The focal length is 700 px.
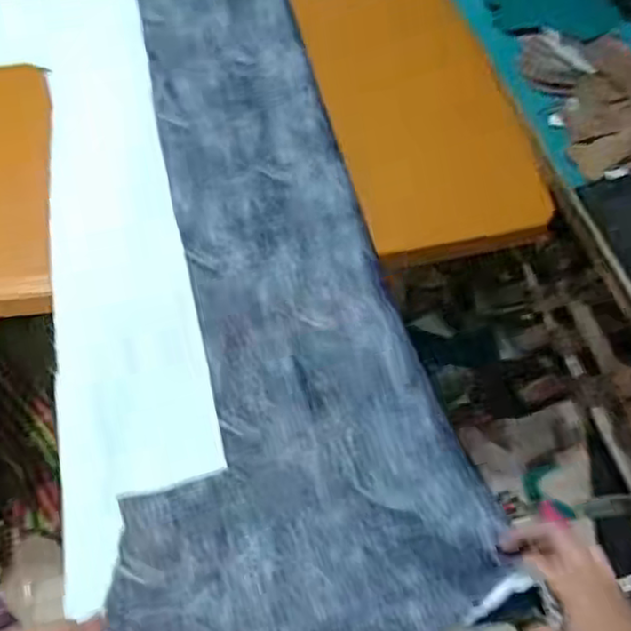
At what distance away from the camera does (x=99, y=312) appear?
2.156 feet

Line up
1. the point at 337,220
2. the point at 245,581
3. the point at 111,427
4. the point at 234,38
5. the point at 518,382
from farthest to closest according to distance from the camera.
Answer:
the point at 518,382
the point at 234,38
the point at 337,220
the point at 111,427
the point at 245,581

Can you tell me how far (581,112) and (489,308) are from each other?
0.527 metres

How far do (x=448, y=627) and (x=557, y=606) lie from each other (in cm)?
7.4

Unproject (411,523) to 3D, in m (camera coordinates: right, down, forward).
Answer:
(0.071, 0.155, 0.539)

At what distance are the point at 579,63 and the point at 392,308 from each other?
646mm

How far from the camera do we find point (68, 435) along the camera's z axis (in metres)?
0.573

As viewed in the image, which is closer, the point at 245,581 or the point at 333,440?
the point at 245,581

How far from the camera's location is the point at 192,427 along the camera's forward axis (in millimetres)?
604

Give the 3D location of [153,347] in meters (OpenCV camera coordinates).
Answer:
(-0.154, 0.029, 0.649)

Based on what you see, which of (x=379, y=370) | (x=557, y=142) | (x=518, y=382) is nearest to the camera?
(x=379, y=370)

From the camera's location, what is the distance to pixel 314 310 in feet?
2.282

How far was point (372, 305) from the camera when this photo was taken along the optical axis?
0.691 meters

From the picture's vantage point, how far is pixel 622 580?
1377 mm

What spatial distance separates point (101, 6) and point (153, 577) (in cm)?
75.4

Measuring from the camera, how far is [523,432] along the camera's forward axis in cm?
151.0

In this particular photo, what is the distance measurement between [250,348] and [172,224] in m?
0.171

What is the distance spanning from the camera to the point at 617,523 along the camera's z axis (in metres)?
1.388

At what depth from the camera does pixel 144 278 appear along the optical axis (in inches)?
27.27

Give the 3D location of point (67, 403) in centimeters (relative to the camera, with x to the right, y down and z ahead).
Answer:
(-21.5, 7.5, 59.0)

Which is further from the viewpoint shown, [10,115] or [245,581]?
[10,115]

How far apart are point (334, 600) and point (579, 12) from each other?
1.014m

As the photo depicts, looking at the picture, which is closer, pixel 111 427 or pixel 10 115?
pixel 111 427
